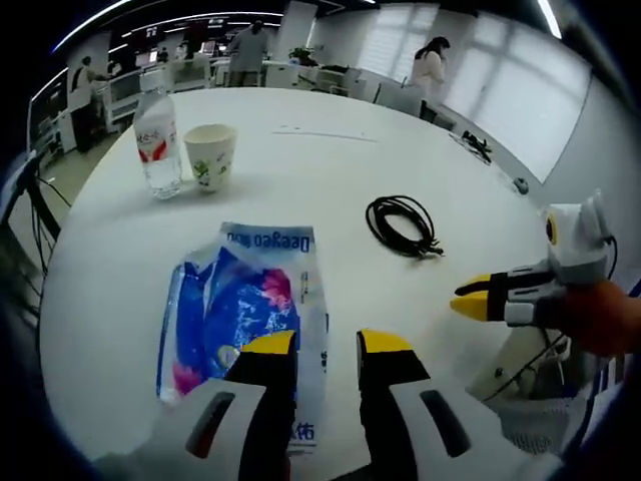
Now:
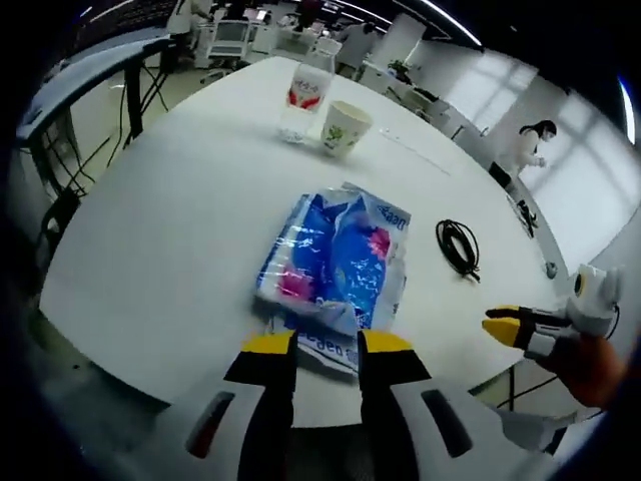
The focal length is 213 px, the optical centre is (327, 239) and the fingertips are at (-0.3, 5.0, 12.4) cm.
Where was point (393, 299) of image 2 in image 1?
[319, 346]
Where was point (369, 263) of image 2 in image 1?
[270, 317]
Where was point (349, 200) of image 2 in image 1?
[214, 258]
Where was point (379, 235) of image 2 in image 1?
[273, 277]
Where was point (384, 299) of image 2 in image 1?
[306, 352]
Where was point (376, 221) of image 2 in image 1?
[265, 260]
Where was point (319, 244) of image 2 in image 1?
[195, 326]
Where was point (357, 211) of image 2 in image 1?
[229, 265]
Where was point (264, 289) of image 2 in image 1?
[164, 398]
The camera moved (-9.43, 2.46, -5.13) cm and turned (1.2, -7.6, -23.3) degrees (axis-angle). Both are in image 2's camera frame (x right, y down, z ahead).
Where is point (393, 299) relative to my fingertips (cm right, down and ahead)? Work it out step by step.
Same point in image 1: (319, 346)
Lens distortion: too large to triangulate
Depth by eye: about 21.3 cm
Right of the camera: about 7.0 cm
Down from the camera: about 6.4 cm
Offset = (right, down, depth) - fingertips = (7.0, 6.4, 21.3) - (-0.3, 5.0, 12.4) = (7.3, 1.4, 8.9) cm
Would closing now pinch that exact spot? no
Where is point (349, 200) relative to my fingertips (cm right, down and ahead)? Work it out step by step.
Same point in image 1: (214, 258)
Lens distortion: too large to triangulate
Depth by eye: about 22.6 cm
Right of the camera = (x - centre x) * depth / focal length = (349 - 327) * 22.6 / 213 = 2.3 cm
Down from the camera = (y - centre y) * depth / focal length = (200 - 239) * 22.6 / 213 = -4.1 cm
Offset = (right, down, depth) - fingertips = (2.3, -4.1, 22.6) - (-0.3, 5.0, 12.4) = (2.6, -9.1, 10.2) cm
Would closing now pinch that exact spot? no
